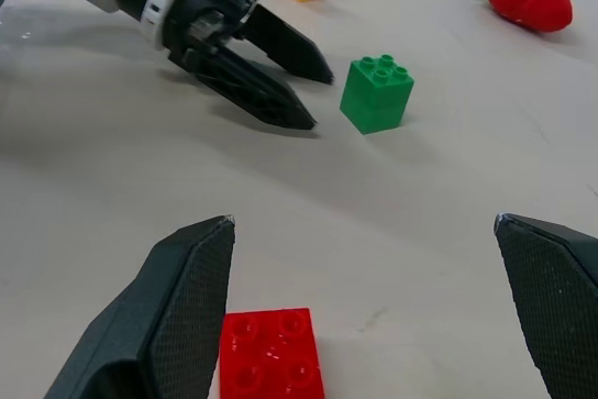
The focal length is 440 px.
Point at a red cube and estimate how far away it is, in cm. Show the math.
Pixel: (272, 394)
Endpoints: (220, 380), (319, 372)
Size in the image = sqrt((319 - 220)^2 + (380 - 372)^2) = 99 px
Real size ≈ 2.9 cm
Depth = focal length * real size / size in the image = 440 * 2.9 / 99 = 12.9 cm
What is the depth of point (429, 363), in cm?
17.1
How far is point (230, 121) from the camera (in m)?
0.260
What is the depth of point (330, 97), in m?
0.304
